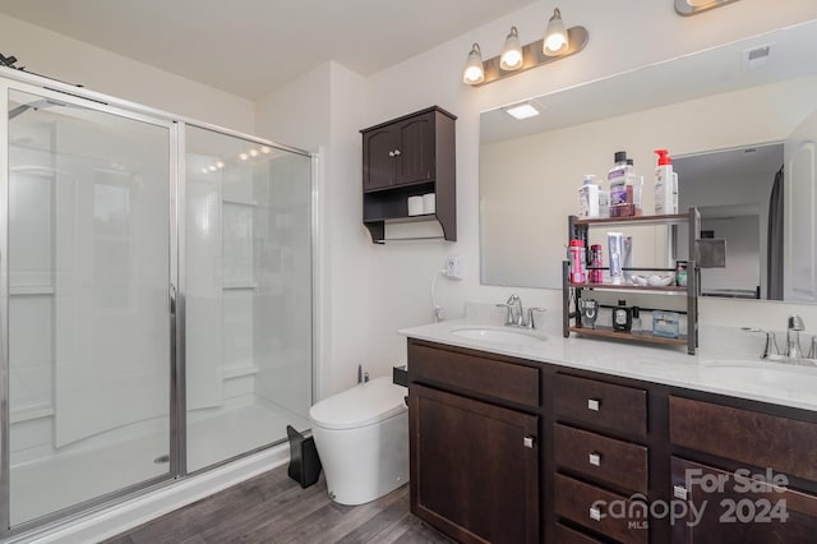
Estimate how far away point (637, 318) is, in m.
1.50
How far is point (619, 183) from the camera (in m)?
1.43
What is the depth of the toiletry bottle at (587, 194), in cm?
151.3
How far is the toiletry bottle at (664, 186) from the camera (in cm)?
134.5
